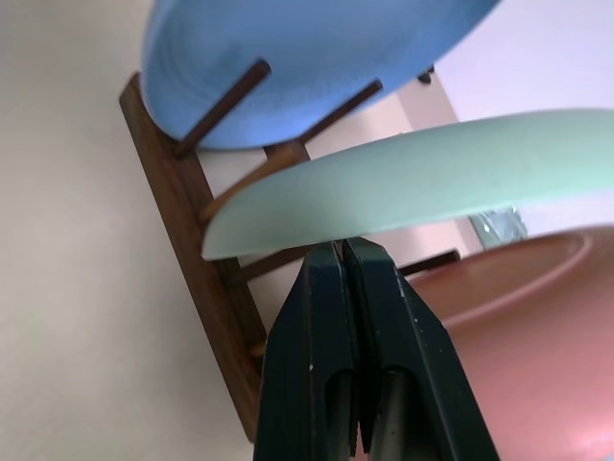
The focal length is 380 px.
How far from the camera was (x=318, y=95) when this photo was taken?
0.247 metres

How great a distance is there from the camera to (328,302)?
0.222 ft

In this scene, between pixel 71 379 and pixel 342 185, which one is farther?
pixel 71 379

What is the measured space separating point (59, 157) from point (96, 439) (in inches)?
5.13

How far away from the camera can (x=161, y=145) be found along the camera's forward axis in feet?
0.662

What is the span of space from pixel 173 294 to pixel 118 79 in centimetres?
13.1

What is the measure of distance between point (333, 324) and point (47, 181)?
173 mm

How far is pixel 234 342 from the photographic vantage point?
0.193m

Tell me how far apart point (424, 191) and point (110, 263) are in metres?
0.157

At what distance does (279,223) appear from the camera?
9.5cm

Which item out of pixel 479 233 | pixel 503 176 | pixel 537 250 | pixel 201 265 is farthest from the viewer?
pixel 479 233

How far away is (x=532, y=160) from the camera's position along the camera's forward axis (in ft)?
0.275

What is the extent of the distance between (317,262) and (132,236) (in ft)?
0.486

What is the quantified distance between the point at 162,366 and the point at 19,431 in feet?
0.188

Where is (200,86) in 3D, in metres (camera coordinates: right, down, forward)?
(-0.050, -0.070, 0.183)

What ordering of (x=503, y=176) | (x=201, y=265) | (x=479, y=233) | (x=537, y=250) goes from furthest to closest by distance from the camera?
(x=479, y=233), (x=201, y=265), (x=537, y=250), (x=503, y=176)

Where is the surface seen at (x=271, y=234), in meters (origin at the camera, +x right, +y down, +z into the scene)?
(-0.008, 0.001, 0.096)

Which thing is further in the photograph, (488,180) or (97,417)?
(97,417)

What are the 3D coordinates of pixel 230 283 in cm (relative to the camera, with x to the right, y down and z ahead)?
(-3.8, 2.8, 20.0)

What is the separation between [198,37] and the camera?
153 mm

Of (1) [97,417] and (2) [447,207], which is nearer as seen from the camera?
(2) [447,207]

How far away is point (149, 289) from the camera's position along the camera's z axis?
19.0 centimetres

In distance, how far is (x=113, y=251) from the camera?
0.607ft
